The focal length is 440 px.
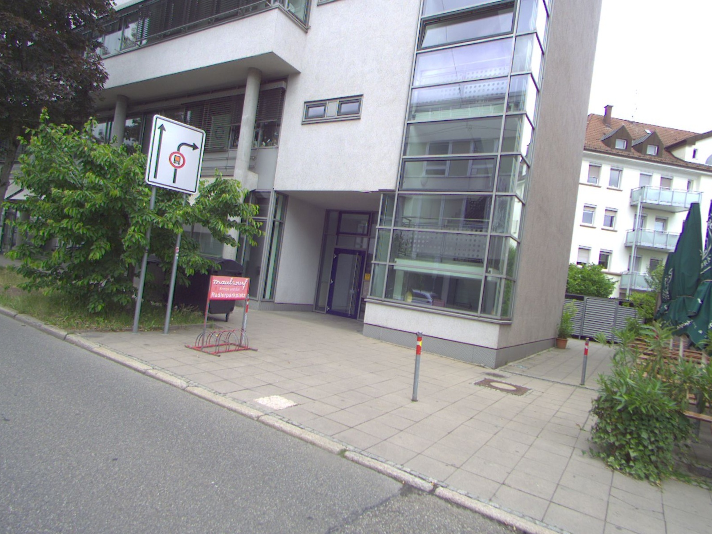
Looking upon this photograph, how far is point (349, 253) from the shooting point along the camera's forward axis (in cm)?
1504

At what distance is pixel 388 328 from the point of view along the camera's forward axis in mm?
10901

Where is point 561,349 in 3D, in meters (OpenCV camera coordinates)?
(7.27, 2.82, 15.32)

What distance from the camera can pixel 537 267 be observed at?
12019 millimetres

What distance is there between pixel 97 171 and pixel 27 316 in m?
2.86

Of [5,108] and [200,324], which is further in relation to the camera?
[5,108]

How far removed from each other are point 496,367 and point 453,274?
7.63 ft

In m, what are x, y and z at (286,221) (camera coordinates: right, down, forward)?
(-2.20, -1.38, 14.07)

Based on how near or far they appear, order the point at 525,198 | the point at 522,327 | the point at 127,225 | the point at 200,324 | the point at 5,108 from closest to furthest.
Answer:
the point at 127,225, the point at 200,324, the point at 525,198, the point at 522,327, the point at 5,108

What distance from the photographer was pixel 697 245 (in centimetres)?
848

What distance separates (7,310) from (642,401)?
10271 millimetres

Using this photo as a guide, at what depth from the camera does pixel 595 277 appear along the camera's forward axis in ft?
90.4

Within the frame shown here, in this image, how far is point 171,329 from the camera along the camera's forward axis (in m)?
8.55

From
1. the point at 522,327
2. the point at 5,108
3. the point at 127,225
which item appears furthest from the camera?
the point at 5,108

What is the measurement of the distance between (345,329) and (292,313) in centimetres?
289

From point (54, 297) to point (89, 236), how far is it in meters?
2.41

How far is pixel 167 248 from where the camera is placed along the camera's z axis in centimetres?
835

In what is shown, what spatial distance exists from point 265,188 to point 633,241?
30674 mm

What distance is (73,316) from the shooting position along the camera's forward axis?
8100 millimetres

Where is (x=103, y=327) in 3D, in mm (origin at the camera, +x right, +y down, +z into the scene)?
(-4344, 1007, 7597)

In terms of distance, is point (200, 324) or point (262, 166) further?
point (262, 166)

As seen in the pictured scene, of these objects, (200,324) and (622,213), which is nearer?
(200,324)

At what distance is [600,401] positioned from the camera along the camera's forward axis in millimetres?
7508
